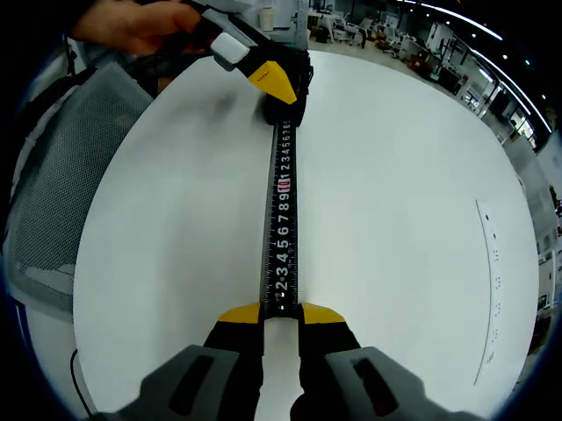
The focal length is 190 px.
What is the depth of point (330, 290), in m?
0.131
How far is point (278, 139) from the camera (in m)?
0.178
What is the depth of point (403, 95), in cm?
27.1
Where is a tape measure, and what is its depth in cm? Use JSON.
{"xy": [279, 271], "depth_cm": 12.2}
